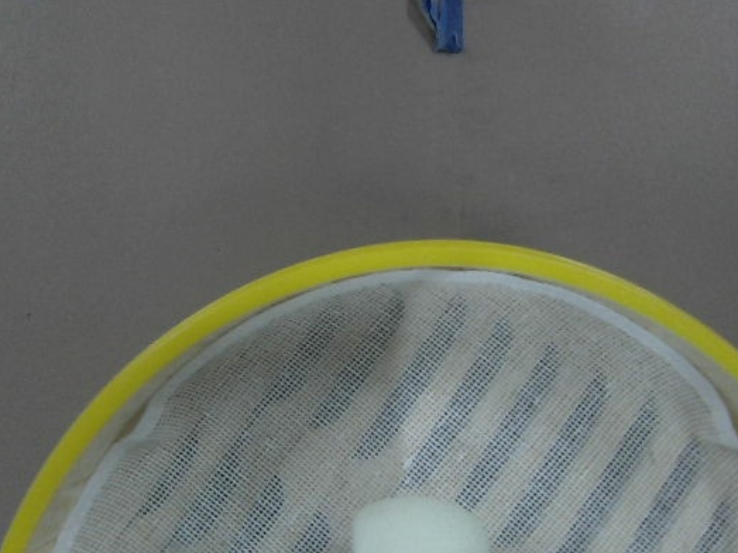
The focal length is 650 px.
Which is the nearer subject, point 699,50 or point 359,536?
point 359,536

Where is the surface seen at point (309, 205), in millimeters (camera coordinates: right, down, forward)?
(-21, -25, 228)

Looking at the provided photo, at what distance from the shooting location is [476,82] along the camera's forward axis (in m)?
0.230

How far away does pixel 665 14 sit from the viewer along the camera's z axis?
0.230 metres

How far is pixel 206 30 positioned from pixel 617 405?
18.8 cm

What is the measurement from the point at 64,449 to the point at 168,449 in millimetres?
35

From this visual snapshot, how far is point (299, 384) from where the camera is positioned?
0.191 metres

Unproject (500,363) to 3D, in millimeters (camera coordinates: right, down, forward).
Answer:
(38, 25, 190)

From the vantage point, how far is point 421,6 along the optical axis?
0.234 m

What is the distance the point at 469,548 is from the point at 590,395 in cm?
5.4

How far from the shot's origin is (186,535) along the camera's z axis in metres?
0.188

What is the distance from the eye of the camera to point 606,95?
22.8 centimetres

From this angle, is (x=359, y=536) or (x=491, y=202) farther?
(x=491, y=202)

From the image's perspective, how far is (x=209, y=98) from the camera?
23.4 cm

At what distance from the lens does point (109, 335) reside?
0.226 metres

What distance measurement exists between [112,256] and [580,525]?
0.569ft

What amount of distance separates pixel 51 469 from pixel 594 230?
177mm

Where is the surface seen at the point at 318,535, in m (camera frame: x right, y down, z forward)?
(-0.014, 0.074, 0.189)

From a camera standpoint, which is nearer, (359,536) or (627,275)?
(359,536)

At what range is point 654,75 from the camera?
0.228 metres

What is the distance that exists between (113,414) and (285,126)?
0.387 feet
